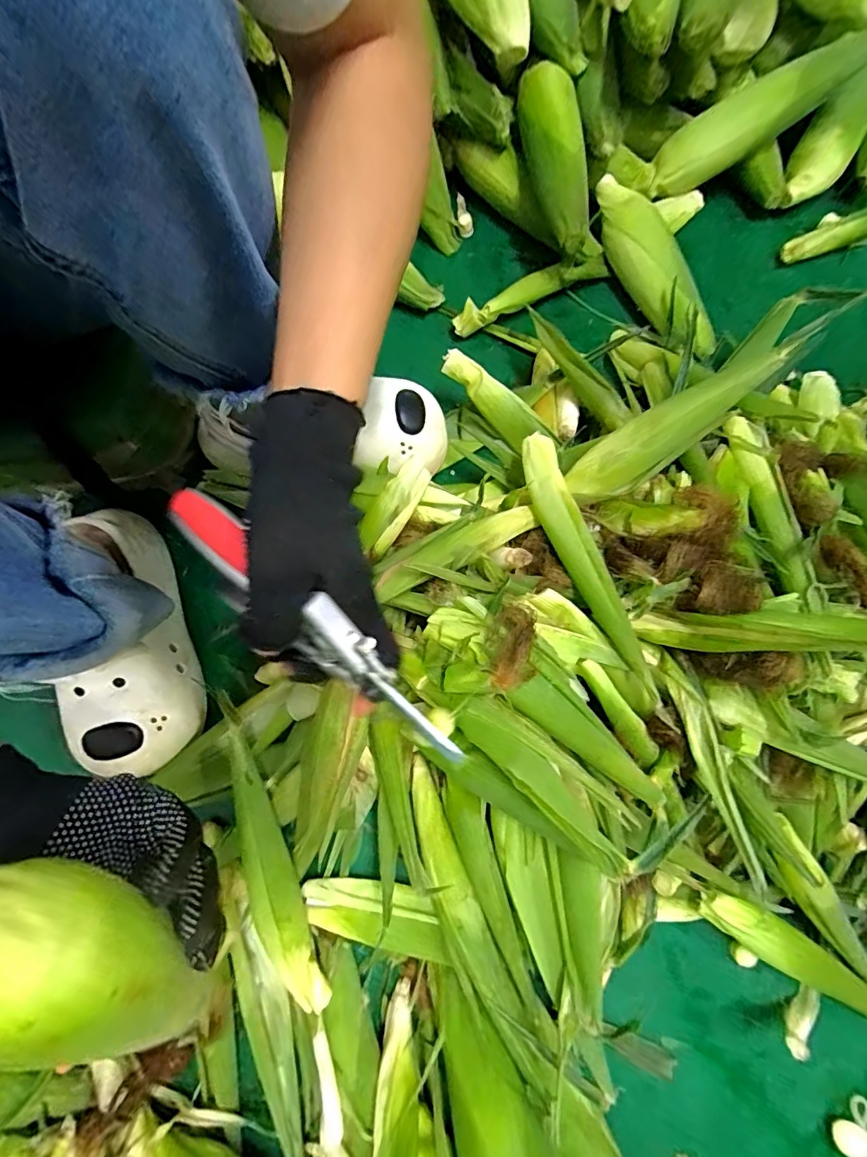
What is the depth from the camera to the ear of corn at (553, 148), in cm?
52.5
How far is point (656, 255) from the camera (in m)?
0.539
